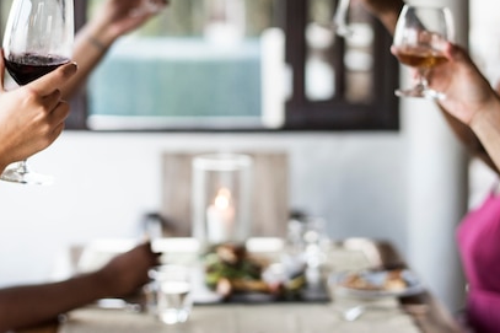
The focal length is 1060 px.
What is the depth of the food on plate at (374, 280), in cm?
254.7
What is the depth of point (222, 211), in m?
2.969
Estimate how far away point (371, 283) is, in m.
2.512
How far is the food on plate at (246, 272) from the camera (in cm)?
258.8
